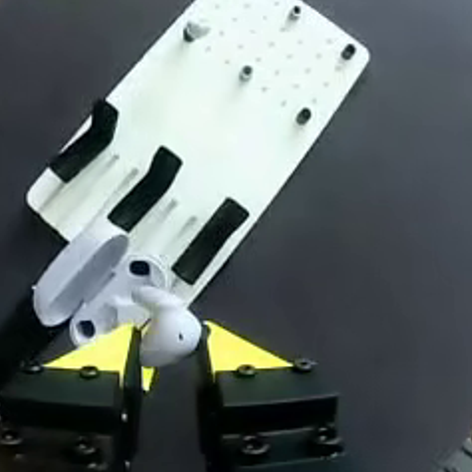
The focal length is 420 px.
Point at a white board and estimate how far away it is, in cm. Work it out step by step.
Location: (236, 132)
Endpoints: (127, 74), (278, 191)
Apparent span = sqrt((278 - 127)**2 + (191 - 74)**2) = 191 px
Actual span ~ 16.0 cm
Distance = focal length * actual span / apparent span = 420 * 16.0 / 191 = 35.2 cm
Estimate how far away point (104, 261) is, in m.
0.16
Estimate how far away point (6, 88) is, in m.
0.36
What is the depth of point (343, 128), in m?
0.35
